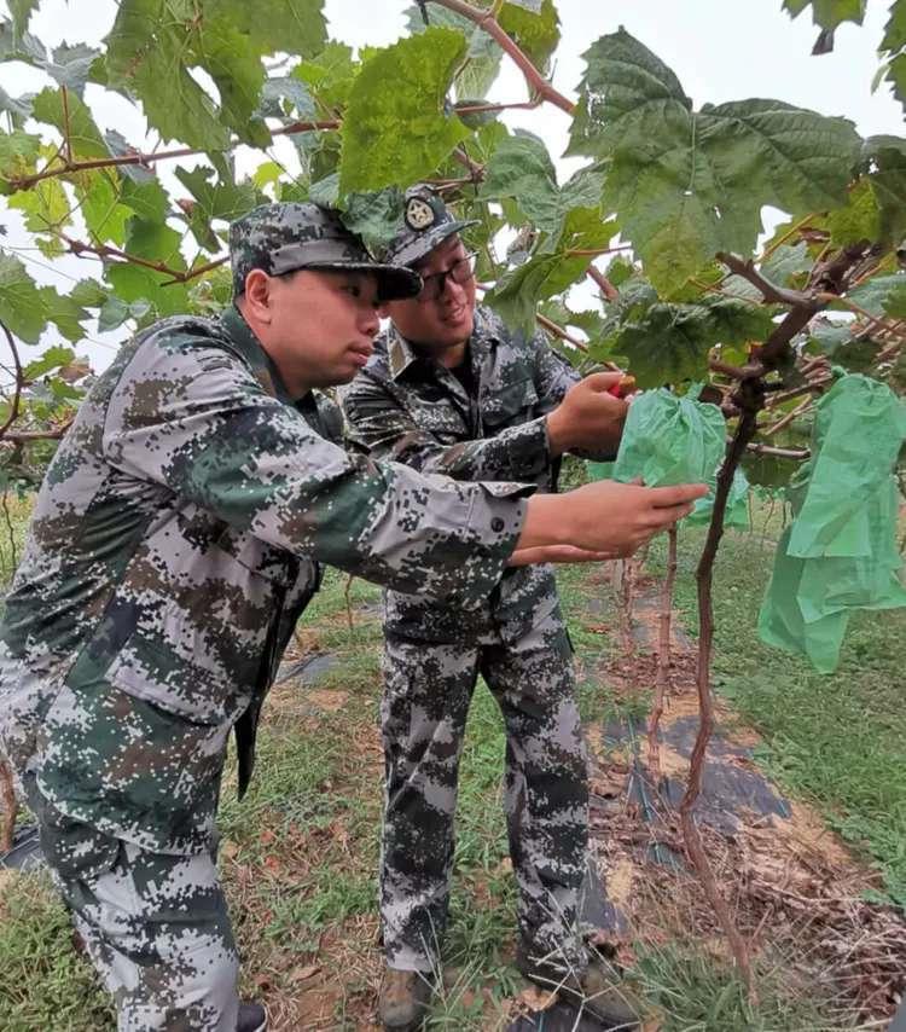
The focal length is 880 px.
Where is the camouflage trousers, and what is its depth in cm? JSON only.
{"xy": [528, 787], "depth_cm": 178.3}
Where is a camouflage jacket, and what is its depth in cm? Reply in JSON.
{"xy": [465, 450], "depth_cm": 164.2}
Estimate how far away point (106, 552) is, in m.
1.316
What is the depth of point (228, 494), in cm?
113.5
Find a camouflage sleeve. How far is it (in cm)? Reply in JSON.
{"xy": [302, 479], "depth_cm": 111.7}
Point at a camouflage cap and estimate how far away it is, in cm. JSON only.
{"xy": [307, 248], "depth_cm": 131.6}
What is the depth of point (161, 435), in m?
1.176
